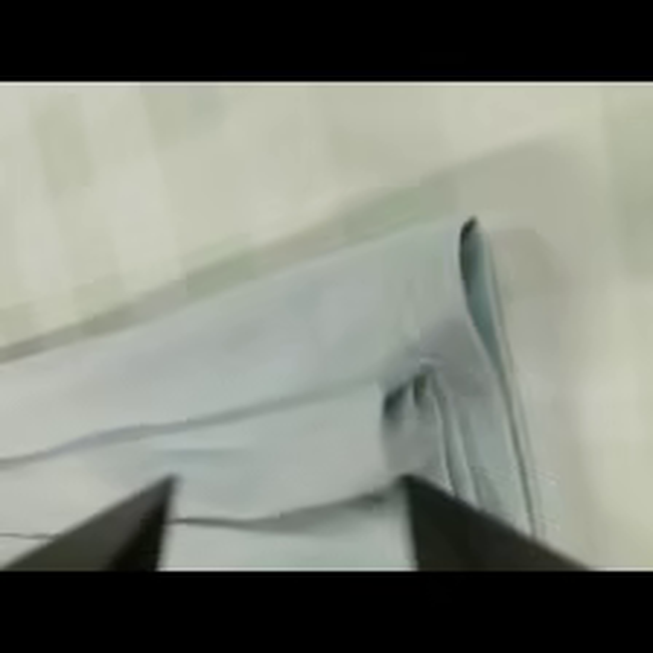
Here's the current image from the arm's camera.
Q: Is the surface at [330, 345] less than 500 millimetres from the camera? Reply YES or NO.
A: YES
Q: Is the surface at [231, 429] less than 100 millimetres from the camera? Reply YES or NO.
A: NO
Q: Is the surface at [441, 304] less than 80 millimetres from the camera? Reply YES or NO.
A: NO
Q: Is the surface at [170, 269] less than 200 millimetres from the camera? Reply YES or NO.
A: NO
